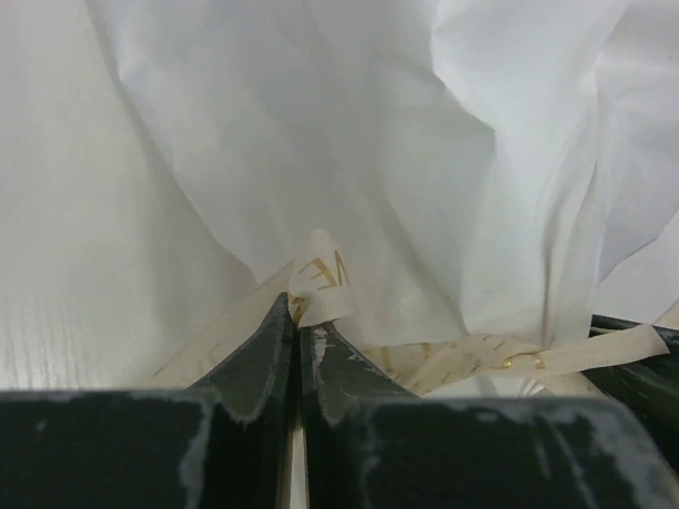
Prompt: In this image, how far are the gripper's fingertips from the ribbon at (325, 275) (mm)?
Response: 26

